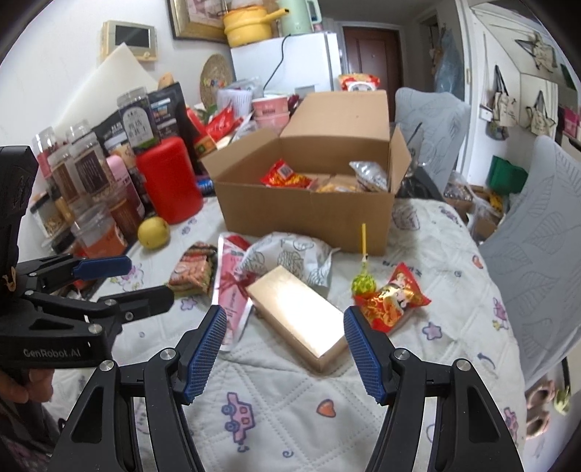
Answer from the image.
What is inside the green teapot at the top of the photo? The pot with the spout-like handle is yellow, and its inside isn't visible.
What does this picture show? A cluttered table with a patterned cover holds an open cardboard box, packets and jars, with black gripper parts in the foreground and chairs and bags behind.
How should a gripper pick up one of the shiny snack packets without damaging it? Pinch it gently by a sealed edge.
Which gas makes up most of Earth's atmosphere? Nitrogen
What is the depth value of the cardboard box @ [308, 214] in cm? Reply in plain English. In camera coordinates, the cardboard box @ [308, 214] has a depth of 26.0 cm.
